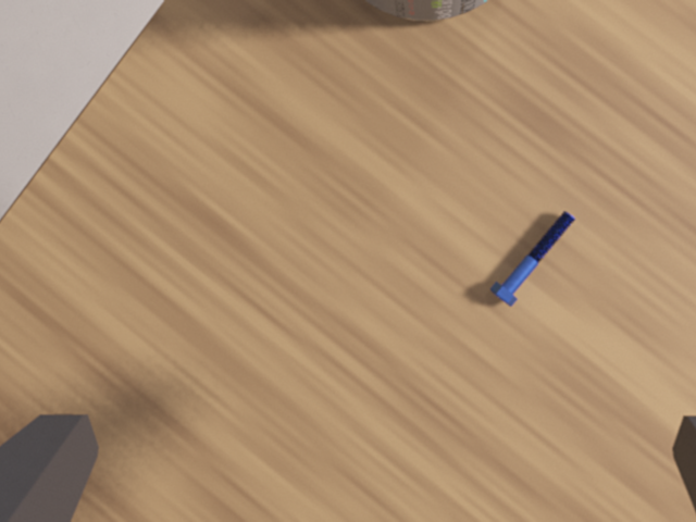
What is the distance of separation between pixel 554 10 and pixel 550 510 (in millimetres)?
162

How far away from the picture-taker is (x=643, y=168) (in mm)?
196

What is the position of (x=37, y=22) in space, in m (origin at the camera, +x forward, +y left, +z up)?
(1.148, 0.547, 0.422)

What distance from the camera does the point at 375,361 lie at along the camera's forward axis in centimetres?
20.8

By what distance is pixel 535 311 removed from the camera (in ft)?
0.66

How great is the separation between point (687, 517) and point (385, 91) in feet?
0.55

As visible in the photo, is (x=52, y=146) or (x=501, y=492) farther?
(x=52, y=146)

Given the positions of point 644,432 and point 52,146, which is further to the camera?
point 52,146

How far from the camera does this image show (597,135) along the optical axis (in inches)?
7.78

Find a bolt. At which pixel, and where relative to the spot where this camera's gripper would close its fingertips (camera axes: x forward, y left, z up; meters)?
[532,260], offset (0.084, -0.051, 0.030)

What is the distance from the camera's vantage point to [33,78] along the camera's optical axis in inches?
45.27

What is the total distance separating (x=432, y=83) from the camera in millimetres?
204

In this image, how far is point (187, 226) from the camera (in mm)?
216

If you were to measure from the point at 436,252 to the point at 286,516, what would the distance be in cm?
10.1

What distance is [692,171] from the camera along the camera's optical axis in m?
0.19

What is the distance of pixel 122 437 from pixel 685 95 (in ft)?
0.71

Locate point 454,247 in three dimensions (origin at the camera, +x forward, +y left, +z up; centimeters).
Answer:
(20.4, -3.5, 0.4)
